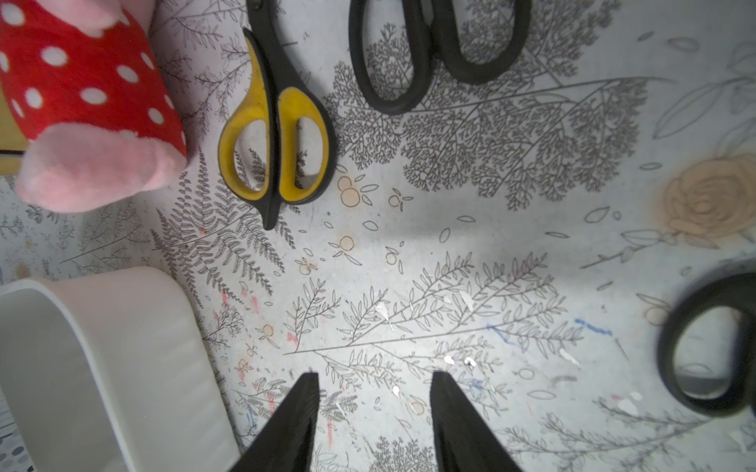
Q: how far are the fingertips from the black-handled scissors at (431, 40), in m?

0.129m.

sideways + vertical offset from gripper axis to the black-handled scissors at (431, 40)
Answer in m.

Right by 0.023m and up by 0.107m.

